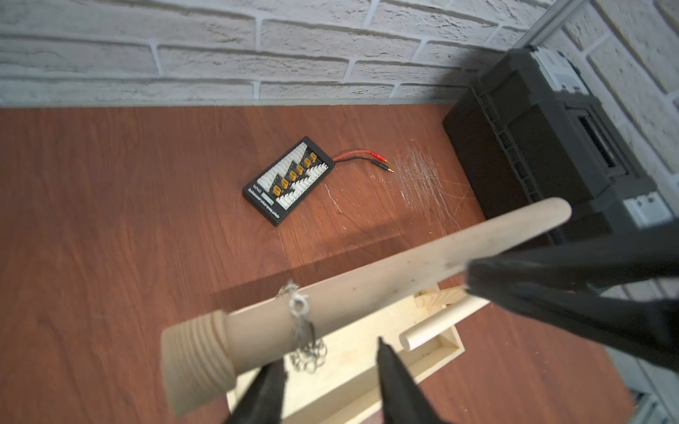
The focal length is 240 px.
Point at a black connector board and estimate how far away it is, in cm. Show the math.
Position in the image: (279, 189)
Edge pixels: (273, 163), (306, 196)
Size in the image = sqrt((306 - 273)^2 + (196 - 163)^2) = 47 px
True size ≈ 6.7 cm
Depth = focal length * true size / size in the image = 240 * 6.7 / 47 = 34.2 cm
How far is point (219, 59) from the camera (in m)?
0.363
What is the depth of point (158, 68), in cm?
34.4
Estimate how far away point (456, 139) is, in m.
0.534
